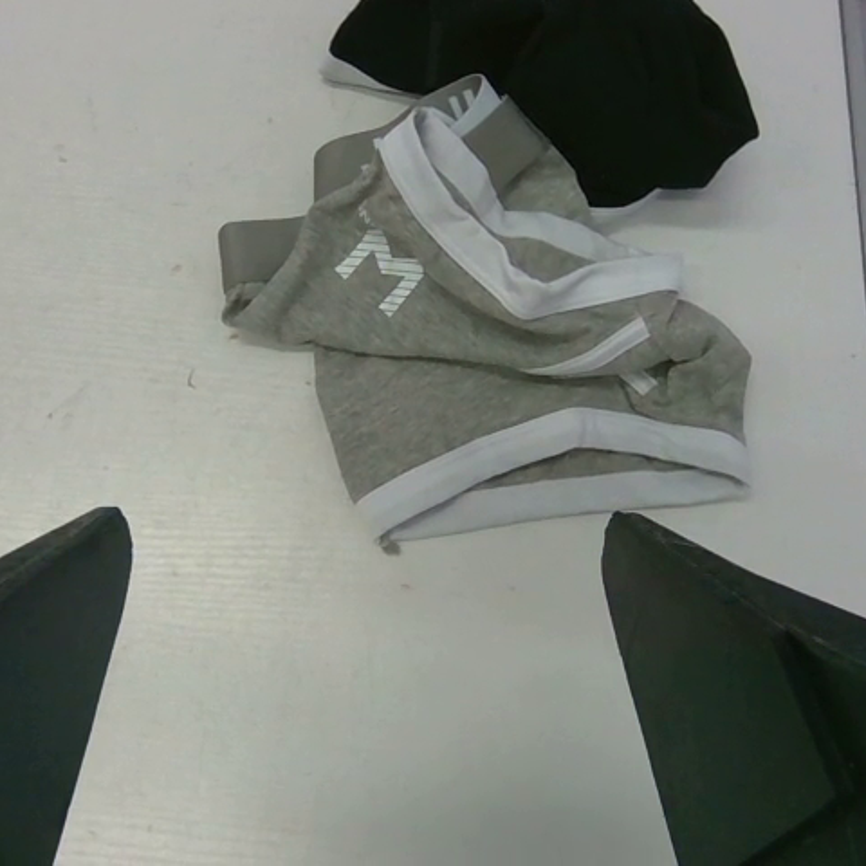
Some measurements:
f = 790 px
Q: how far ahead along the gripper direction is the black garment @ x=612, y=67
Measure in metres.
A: about 0.259 m
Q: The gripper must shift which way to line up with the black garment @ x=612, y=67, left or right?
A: right
